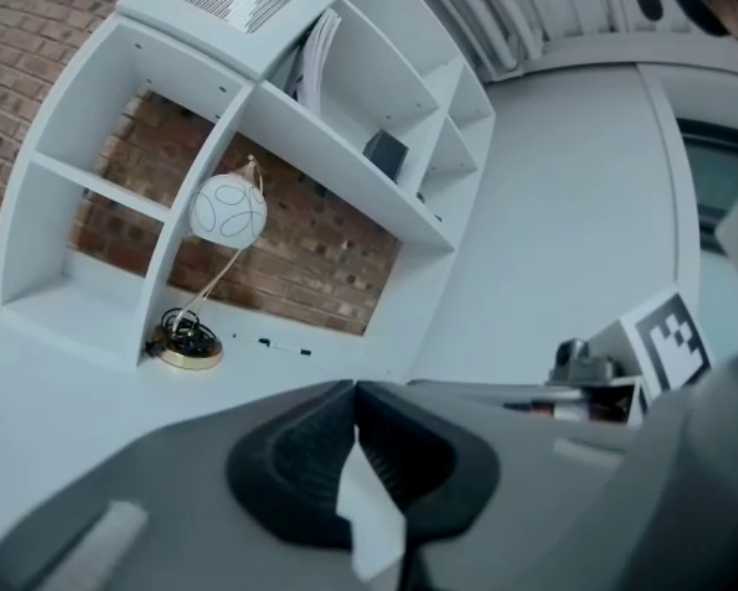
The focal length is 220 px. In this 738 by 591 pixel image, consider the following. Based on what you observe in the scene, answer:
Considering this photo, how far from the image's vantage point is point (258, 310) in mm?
655

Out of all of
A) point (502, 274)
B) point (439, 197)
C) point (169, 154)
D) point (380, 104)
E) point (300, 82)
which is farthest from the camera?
point (502, 274)

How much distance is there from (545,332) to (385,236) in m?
0.731

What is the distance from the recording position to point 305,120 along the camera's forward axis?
313 mm

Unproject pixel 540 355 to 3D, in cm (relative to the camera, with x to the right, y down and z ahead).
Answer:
(63.5, 23.4, 71.4)

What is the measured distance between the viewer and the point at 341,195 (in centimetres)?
63.9

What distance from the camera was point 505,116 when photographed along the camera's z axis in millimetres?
984

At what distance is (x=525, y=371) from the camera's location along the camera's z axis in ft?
2.415

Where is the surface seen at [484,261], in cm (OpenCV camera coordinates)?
(53.4, -14.7, 95.5)

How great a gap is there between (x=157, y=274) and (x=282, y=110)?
0.347 metres

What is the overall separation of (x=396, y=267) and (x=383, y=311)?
183 millimetres

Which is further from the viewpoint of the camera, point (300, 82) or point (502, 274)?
point (502, 274)

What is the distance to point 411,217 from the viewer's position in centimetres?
60.3

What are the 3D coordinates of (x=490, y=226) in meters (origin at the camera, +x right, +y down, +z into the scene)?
(0.589, -0.319, 0.966)

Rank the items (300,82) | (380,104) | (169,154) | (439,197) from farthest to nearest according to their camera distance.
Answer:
(439,197), (380,104), (169,154), (300,82)

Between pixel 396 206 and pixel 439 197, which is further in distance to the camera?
pixel 439 197

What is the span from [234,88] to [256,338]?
59.4cm

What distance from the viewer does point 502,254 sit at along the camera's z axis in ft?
2.968

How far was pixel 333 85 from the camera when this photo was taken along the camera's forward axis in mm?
498

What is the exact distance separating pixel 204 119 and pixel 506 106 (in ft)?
5.293

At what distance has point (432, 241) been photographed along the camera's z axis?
73.5cm

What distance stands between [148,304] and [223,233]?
0.161 metres
